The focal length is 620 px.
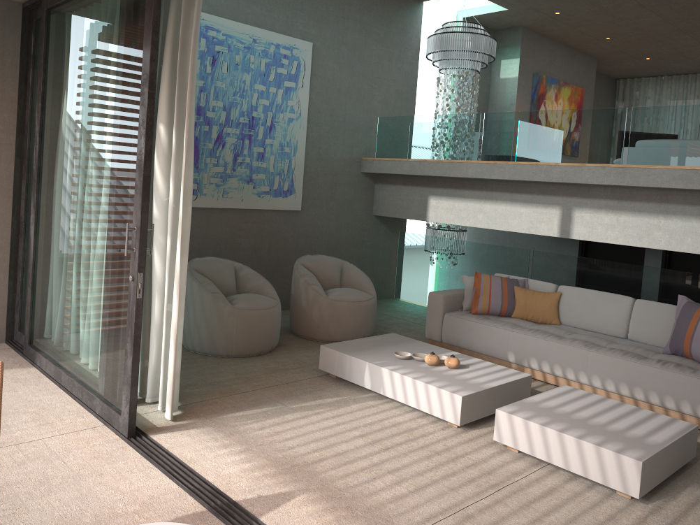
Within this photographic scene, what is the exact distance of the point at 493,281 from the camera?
6247 millimetres

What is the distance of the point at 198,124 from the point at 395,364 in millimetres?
3399

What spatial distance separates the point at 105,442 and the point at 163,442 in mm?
338

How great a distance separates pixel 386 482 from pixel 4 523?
1.84m

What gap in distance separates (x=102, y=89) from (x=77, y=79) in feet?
1.52

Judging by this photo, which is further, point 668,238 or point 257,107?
point 257,107

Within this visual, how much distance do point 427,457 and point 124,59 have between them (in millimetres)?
3068

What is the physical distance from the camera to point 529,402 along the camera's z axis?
13.7 feet

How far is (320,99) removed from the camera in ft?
24.9

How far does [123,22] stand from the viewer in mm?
3766

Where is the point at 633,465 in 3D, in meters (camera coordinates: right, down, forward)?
(1.51, 1.08, 3.39)

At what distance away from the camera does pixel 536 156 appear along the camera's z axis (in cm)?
658

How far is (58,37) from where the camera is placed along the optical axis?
460cm

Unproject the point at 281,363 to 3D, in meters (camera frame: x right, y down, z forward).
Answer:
(-0.59, 0.87, 5.48)

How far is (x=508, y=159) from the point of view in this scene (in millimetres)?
6832

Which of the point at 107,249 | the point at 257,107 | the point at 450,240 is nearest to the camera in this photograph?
the point at 107,249

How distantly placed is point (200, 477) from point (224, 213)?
3.93m

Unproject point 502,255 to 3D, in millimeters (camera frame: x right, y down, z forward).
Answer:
(1883, -90, 7634)

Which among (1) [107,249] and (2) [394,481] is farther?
(1) [107,249]

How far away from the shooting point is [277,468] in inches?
139

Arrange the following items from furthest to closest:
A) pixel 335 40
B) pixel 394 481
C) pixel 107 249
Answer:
pixel 335 40, pixel 107 249, pixel 394 481

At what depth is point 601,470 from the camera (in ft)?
11.5

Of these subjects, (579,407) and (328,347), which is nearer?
(579,407)
